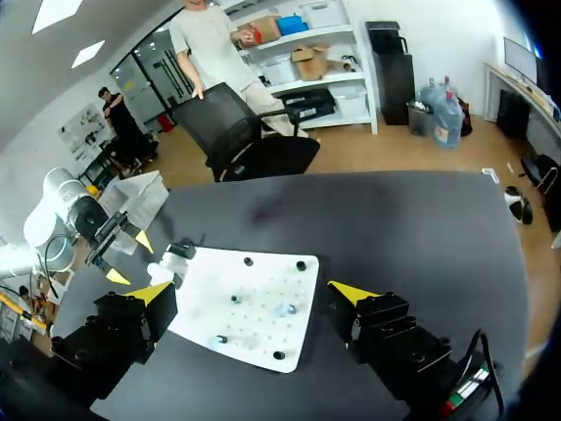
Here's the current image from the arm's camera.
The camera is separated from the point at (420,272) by 22 centimeters.
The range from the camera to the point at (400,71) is 122 centimeters.
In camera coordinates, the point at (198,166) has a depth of 228 centimeters.
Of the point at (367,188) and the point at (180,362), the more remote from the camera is the point at (367,188).
